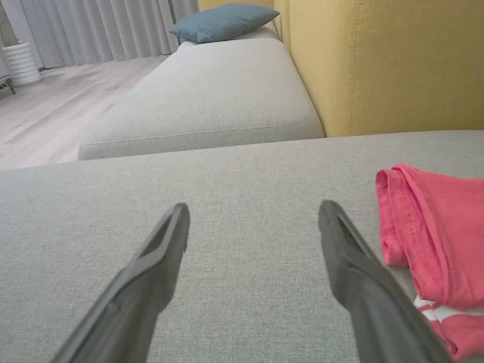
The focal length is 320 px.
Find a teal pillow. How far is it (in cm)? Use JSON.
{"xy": [218, 24], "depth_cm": 160.6}
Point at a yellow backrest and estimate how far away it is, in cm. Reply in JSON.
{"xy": [401, 8], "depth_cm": 49.2}
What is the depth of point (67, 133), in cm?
176.1
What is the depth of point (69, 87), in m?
2.760
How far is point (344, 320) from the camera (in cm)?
23.0
